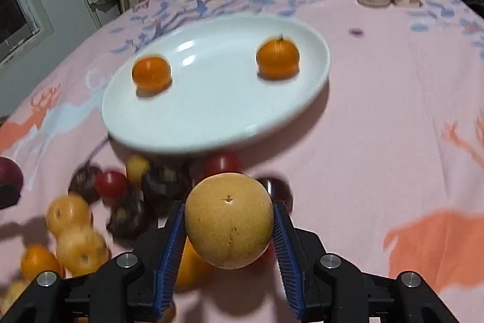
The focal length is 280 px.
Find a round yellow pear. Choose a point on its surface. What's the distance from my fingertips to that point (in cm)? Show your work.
Where the fingertips would meet: at (232, 215), depth ≈ 12.9 cm
Round yellow pear: at (228, 222), depth ≈ 9.9 cm
Ahead = object depth - fingertip depth = 9.9 - 12.9 = -3.0 cm
Right of the fingertips ≈ -0.2 cm
Down from the fingertips ≈ -0.6 cm
Straight-line distance = √(ahead² + right² + down²) = √((-3.0)² + (-0.2)² + (-0.6)²) = 3.1 cm
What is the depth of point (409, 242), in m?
0.14
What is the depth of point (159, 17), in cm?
56.3
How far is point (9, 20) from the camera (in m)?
1.01
